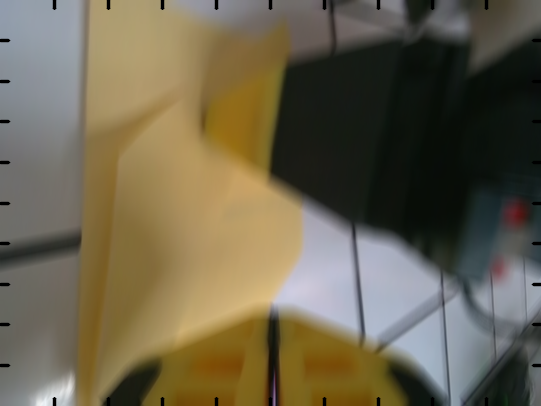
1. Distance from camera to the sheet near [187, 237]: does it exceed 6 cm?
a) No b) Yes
b
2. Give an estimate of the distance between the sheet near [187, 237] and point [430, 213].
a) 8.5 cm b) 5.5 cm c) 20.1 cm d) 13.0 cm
a
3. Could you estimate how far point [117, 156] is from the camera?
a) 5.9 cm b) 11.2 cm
b
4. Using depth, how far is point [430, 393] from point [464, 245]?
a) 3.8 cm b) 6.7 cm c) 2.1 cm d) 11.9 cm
a
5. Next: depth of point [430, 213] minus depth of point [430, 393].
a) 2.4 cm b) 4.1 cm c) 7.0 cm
b
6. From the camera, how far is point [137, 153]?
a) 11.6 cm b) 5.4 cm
a
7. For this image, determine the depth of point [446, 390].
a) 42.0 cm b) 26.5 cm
b
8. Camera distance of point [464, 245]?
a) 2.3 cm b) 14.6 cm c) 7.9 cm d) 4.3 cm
c
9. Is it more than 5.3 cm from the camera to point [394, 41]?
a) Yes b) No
a
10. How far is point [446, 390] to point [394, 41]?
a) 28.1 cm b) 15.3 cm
a
